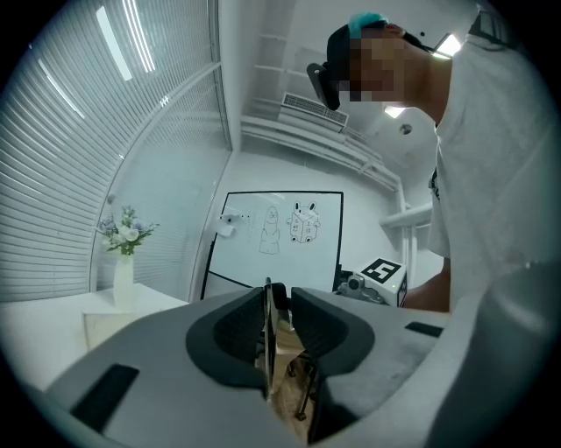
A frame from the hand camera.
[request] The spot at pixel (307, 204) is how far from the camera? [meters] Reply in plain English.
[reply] The spot at pixel (307, 204) lies at roughly 1.11 m from the camera.
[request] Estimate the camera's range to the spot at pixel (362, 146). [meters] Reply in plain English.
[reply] The camera is separated from the spot at pixel (362, 146) by 1.78 m.
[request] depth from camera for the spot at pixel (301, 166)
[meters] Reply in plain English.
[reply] The picture puts the spot at pixel (301, 166) at a depth of 2.12 m.
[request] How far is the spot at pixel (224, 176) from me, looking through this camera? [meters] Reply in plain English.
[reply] Measured from the camera, the spot at pixel (224, 176) is 1.59 m away.
